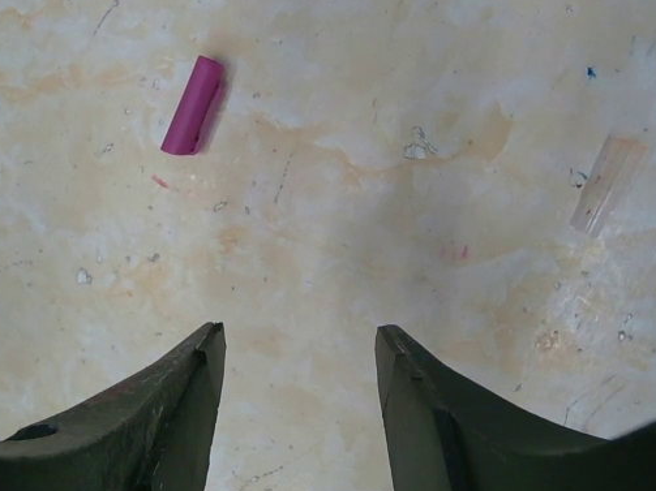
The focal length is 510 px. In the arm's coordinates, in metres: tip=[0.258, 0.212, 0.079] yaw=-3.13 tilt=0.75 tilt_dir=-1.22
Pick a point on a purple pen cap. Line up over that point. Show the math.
Purple pen cap: pixel (197, 110)
Spot straight below the gripper: (352, 283)
Offset right in the image ~ -0.062 m
Offset up in the image ~ 0.070 m
Image right, in the arm's axes = (cos(yaw), sin(yaw)) = (cos(-3.13), sin(-3.13)) = (-1.000, -0.012)
Image up, in the arm's axes = (-sin(yaw), cos(yaw)) = (0.012, -1.000)
Move = offset right * image right + offset up * image up = -0.062 * (-1.000, -0.012) + 0.070 * (0.012, -1.000) = (0.063, -0.069) m
New position = tip + move = (0.258, 0.212) + (0.063, -0.069) = (0.321, 0.143) m
Distance to move = sqrt(0.063**2 + (-0.069)**2) = 0.093 m
Already lined up (within 0.02 m)? 0.093 >= 0.02, so no
